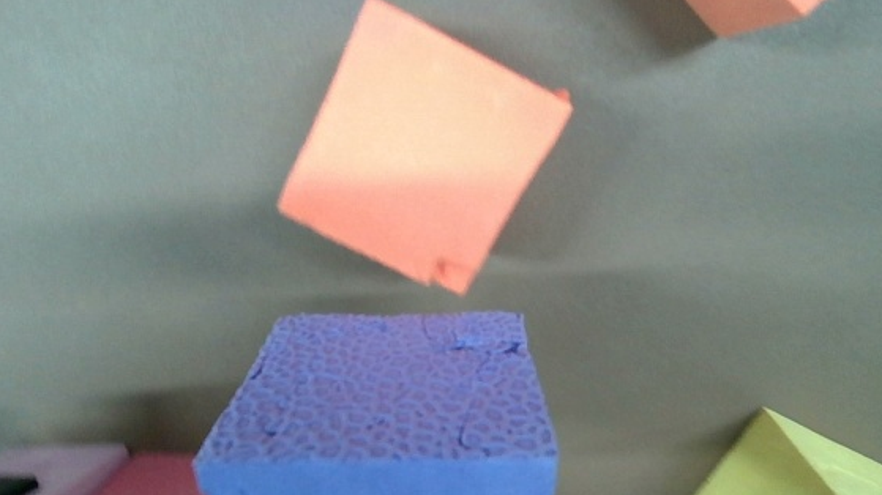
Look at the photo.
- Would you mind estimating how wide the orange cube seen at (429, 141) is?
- Approximately 57 mm
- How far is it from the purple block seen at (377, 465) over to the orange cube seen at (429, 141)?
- Approximately 94 mm
